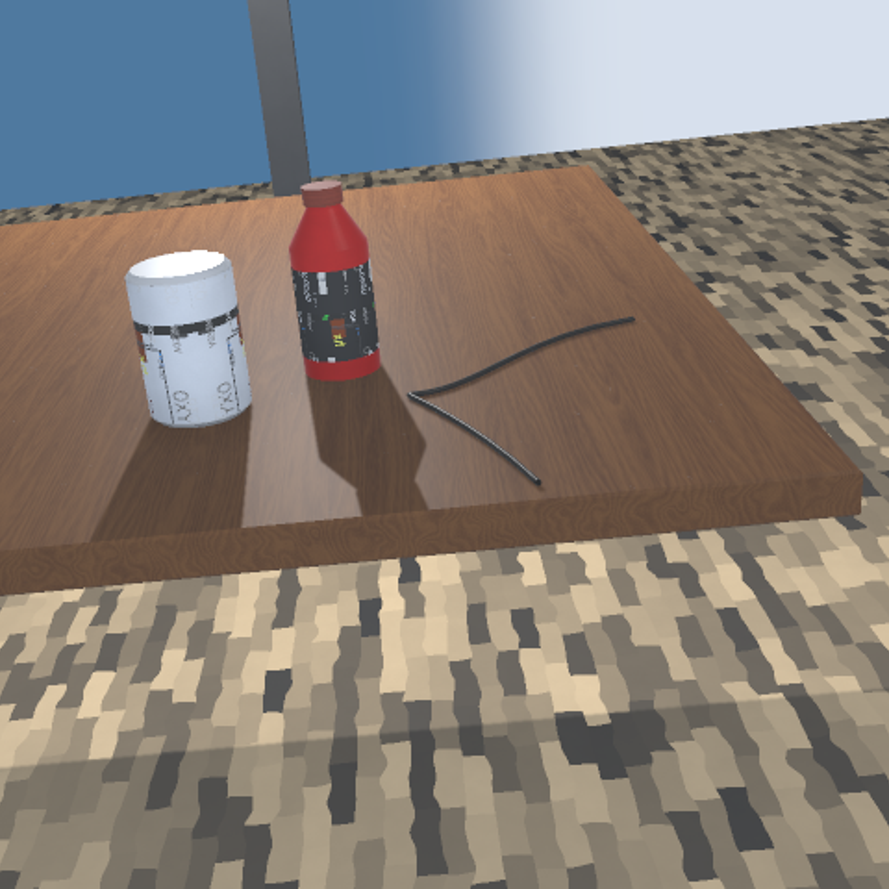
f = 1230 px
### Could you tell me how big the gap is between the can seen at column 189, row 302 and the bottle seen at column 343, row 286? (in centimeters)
5.4

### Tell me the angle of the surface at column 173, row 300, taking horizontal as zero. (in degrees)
90

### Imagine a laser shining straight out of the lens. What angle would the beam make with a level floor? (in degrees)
23

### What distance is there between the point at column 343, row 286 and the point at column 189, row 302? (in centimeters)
12.5

